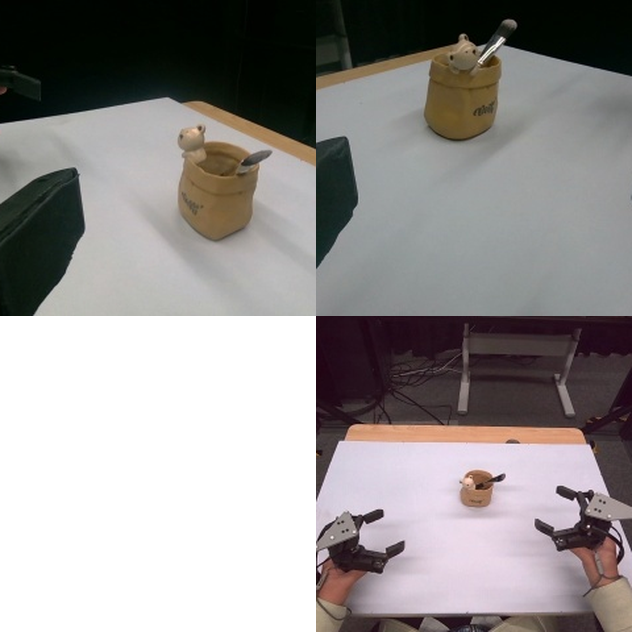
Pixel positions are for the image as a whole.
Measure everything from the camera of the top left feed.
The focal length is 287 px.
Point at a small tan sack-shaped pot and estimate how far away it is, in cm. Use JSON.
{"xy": [218, 193], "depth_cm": 26.4}
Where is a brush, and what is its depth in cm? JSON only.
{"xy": [250, 161], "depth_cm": 23.3}
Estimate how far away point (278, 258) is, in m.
0.28
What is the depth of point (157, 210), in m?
0.34
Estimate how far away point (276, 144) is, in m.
0.56
